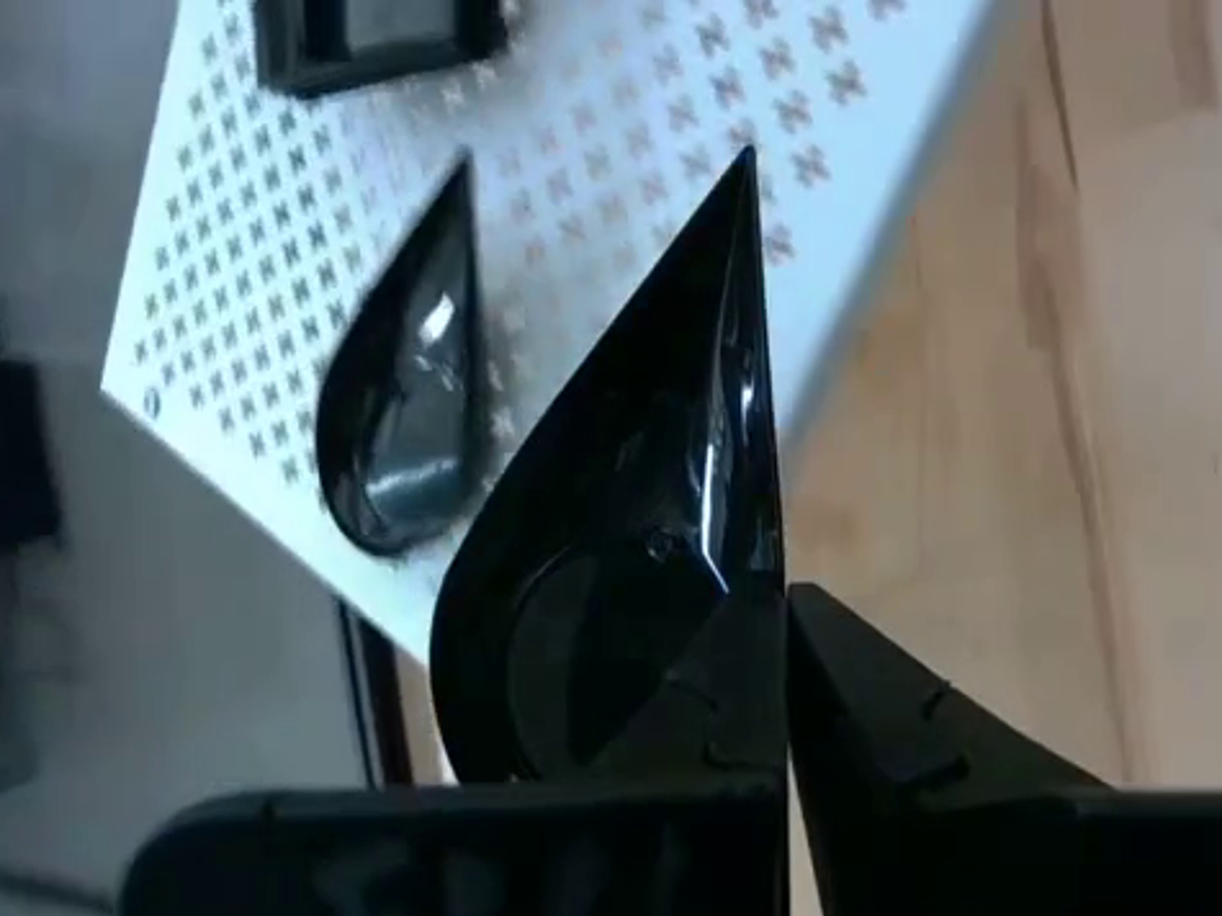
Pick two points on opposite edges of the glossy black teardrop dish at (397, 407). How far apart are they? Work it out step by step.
Physical size: about 3.7 cm
Edges: (335, 357), (482, 357)
Size in the image = 482 - 335 = 147 px
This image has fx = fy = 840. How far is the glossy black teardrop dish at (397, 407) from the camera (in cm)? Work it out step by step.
Distance = focal length * physical size / size in the image = 840 * 3.7 / 147 = 21.1 cm
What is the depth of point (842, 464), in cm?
33.0
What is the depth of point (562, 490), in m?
0.129
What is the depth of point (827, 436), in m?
0.332
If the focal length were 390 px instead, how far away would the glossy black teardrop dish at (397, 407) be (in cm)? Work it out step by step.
Distance = focal length * physical size / size in the image = 390 * 3.7 / 147 = 9.8 cm
